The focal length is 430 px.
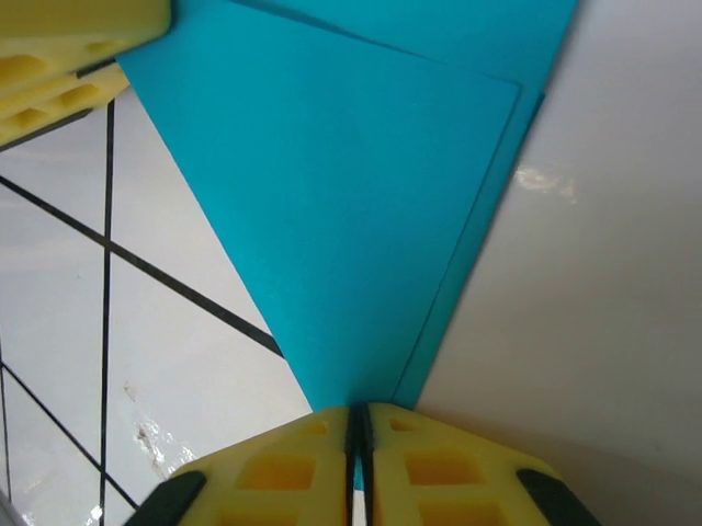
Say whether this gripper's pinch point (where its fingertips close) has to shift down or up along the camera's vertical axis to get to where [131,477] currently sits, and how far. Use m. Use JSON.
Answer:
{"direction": "down", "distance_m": 0.045}

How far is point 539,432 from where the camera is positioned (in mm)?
75

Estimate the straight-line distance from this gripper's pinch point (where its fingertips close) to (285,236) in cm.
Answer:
4.4

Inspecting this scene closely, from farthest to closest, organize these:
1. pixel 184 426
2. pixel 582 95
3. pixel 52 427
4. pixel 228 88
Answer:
pixel 52 427
pixel 184 426
pixel 228 88
pixel 582 95

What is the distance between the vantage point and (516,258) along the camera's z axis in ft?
0.24

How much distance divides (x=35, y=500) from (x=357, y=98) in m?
0.28

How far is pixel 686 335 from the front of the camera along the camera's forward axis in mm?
61

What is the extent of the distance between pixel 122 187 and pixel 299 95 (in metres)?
0.08

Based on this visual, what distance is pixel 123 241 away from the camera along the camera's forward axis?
5.42 inches

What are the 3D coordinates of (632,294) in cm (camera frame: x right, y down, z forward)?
(4.2, 0.4, 6.4)

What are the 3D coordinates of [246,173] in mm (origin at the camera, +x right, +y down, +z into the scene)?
(-23, -21, 95)

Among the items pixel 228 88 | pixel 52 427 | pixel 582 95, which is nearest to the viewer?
pixel 582 95

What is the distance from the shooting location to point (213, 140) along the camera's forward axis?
0.10 metres

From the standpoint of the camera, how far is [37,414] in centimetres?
20.7

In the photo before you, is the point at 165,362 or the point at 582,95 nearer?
the point at 582,95

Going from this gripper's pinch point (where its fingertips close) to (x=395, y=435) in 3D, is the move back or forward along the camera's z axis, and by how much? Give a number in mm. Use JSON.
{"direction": "back", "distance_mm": 19}

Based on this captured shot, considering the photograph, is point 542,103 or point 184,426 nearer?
point 542,103

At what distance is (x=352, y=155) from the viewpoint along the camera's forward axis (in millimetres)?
81

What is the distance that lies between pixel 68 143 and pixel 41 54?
90 millimetres

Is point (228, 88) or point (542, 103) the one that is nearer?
point (542, 103)

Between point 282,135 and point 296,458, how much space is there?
0.06 m

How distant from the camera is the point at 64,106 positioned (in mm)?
98

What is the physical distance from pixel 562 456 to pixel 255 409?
0.07 meters

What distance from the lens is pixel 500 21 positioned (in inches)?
2.48

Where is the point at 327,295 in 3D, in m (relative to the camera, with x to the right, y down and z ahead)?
(-0.005, 0.006, 0.091)

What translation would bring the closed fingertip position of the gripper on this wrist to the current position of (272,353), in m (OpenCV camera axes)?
(-0.022, -0.013, 0.015)
